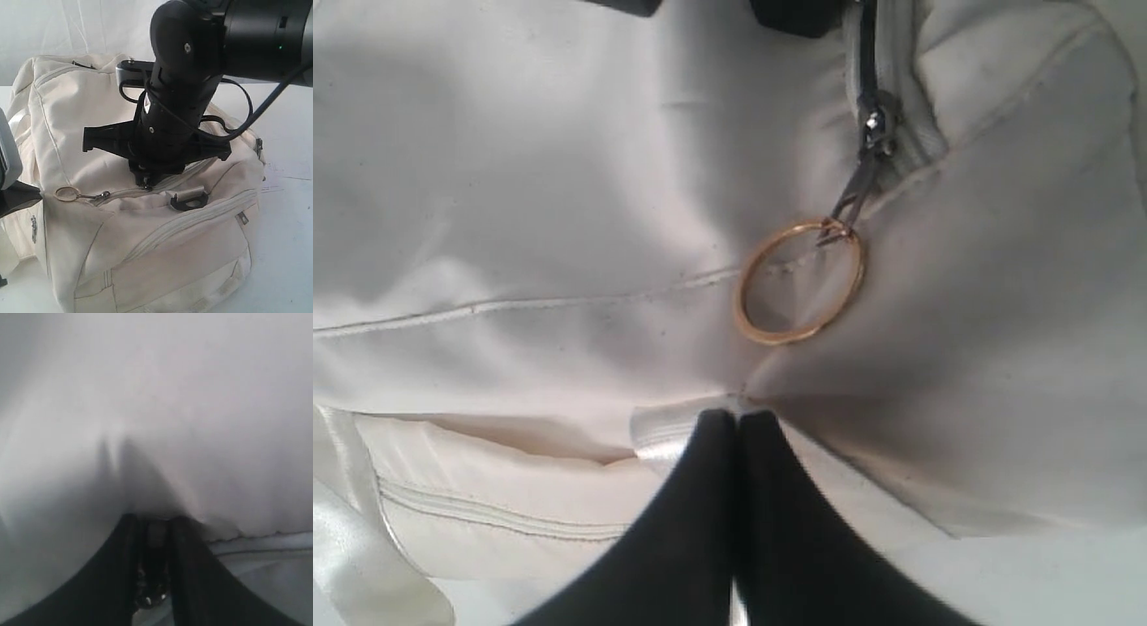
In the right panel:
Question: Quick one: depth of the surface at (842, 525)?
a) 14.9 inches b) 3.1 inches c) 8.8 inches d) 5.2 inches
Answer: b

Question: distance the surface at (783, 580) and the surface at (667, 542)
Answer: 0.6 inches

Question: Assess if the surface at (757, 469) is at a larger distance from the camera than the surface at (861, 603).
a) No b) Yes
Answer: b

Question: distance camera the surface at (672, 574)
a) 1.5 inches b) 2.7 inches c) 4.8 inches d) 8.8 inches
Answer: b

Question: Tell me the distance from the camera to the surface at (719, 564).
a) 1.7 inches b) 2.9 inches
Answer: b

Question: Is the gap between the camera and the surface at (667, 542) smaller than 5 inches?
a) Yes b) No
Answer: a

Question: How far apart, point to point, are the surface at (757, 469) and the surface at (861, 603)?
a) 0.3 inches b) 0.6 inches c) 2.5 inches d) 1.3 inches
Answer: d

